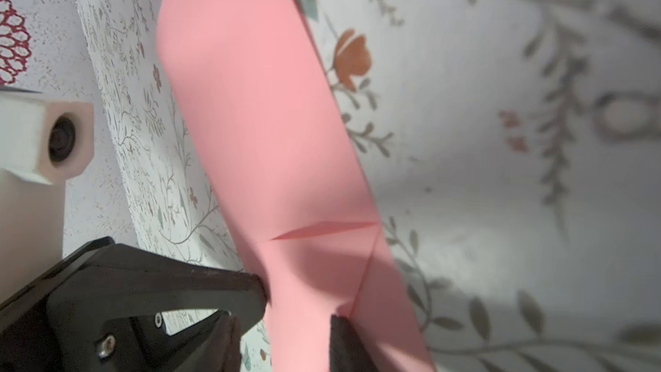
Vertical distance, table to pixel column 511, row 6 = 0.0 centimetres.
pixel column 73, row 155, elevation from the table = 5.7 centimetres.
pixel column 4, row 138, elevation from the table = 7.5 centimetres.
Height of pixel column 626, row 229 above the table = 0.0 centimetres.
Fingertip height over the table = 1.8 centimetres.
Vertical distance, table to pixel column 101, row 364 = 6.7 centimetres.
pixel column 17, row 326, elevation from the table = 8.5 centimetres.
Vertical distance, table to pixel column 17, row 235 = 8.2 centimetres.
